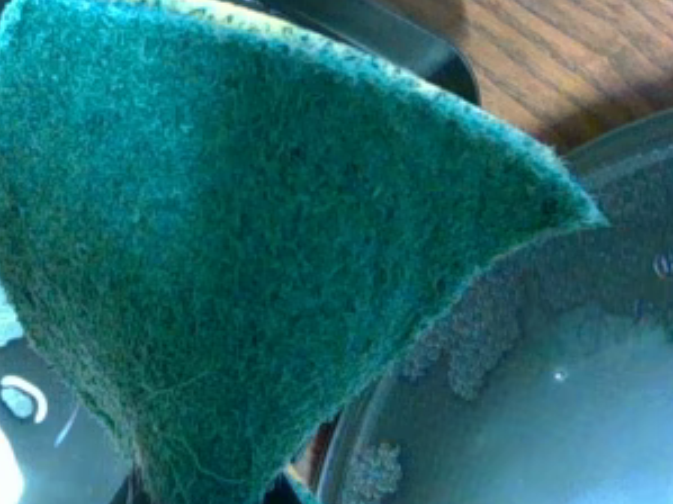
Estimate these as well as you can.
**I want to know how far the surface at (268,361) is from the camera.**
Looks like 71 millimeters.

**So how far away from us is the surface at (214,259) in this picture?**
69 millimeters, roughly.

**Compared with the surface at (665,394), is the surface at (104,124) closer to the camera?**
Yes

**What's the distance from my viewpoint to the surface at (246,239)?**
Estimated at 69 millimeters.

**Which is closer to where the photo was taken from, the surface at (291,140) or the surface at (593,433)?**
The nearer one is the surface at (291,140).

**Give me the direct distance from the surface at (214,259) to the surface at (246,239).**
Around 4 millimeters, point to point.

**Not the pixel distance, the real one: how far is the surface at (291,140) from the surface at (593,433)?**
Around 280 millimeters.

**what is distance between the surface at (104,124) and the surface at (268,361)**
It comes to 28 millimeters.

